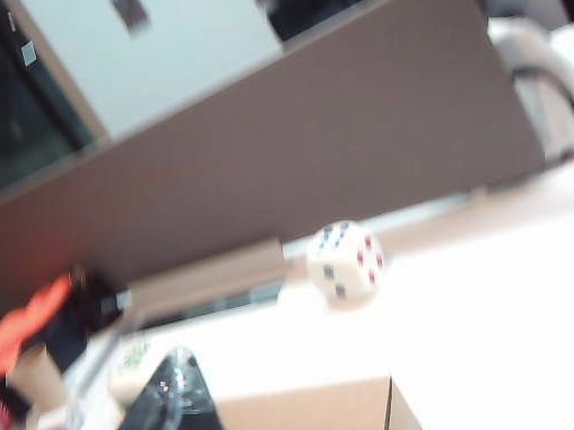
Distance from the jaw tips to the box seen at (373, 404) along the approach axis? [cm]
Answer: 20.7
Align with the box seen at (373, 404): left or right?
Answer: right
